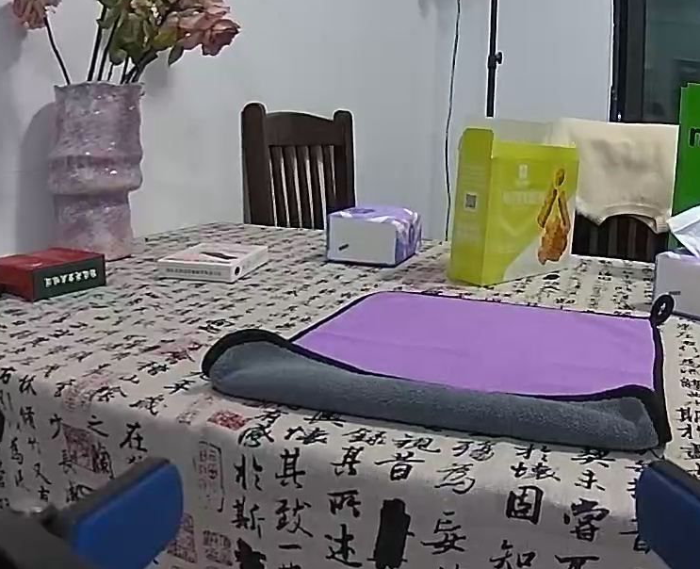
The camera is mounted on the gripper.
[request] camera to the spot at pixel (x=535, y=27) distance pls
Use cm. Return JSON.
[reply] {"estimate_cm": 220.5}
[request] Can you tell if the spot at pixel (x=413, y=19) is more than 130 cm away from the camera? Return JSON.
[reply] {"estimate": true}
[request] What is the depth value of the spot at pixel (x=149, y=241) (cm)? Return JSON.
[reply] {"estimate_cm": 108.2}
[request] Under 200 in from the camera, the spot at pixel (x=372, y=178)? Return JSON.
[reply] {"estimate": true}
